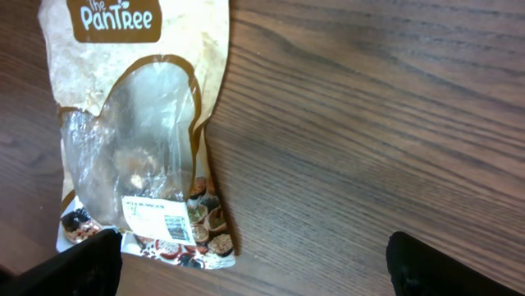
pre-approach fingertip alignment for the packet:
left by 8 cm; up by 6 cm
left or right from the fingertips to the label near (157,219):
left
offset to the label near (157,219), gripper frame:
left by 7 cm; down by 5 cm; forward by 7 cm
